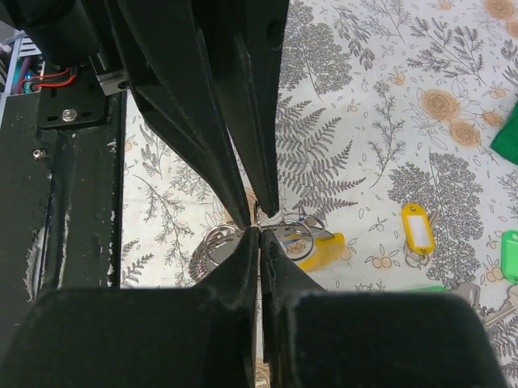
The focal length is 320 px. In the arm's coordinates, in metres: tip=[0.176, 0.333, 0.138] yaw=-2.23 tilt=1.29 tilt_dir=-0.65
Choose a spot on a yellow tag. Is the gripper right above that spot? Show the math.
Yellow tag: pixel (418, 230)
Spot straight below the gripper: (264, 281)
Offset right in the image ≈ 0.137 m
Offset up in the image ≈ 0.043 m
Image right, in the arm's axes = (cos(yaw), sin(yaw)) = (cos(-2.23), sin(-2.23)) = (-0.612, -0.790)
Image up, in the arm's axes = (-sin(yaw), cos(yaw)) = (0.790, -0.612)
Move = offset right * image right + offset up * image up = 0.137 * (-0.612, -0.790) + 0.043 * (0.790, -0.612) = (-0.050, -0.135) m
Goal = tip + move = (0.176, 0.333) + (-0.050, -0.135) = (0.126, 0.198) m
Distance to move = sqrt((-0.050)^2 + (-0.135)^2) = 0.144 m
Lined up (within 0.02 m)? 0.144 >= 0.02, so no
